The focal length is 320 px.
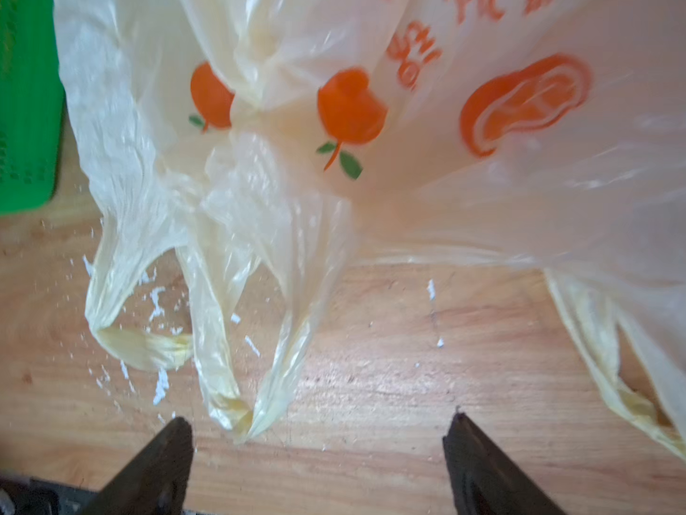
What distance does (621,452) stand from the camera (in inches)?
7.68

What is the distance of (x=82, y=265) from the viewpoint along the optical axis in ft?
0.998

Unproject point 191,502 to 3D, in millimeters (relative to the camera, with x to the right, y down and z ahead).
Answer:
(-143, 213, 290)

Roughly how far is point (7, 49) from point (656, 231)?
0.466 meters

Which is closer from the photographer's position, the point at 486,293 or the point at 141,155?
the point at 141,155

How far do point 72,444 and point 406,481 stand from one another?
1.178 ft

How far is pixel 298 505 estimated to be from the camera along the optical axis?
0.257 m

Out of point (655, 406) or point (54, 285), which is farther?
point (54, 285)

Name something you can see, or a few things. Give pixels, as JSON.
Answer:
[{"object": "pale plastic bag", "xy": [515, 172]}]

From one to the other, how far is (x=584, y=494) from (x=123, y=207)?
1.048 feet

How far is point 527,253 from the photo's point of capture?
0.194 metres

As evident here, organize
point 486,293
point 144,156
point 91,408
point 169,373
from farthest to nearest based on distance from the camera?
point 91,408, point 169,373, point 486,293, point 144,156

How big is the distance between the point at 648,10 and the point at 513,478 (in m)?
0.227

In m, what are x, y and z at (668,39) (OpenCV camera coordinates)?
(0.165, -0.104, 0.173)

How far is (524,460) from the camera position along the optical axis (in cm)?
20.9

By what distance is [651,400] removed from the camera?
18.9 cm

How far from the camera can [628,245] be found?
0.185m

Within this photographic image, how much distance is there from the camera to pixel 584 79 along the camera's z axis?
18.2cm
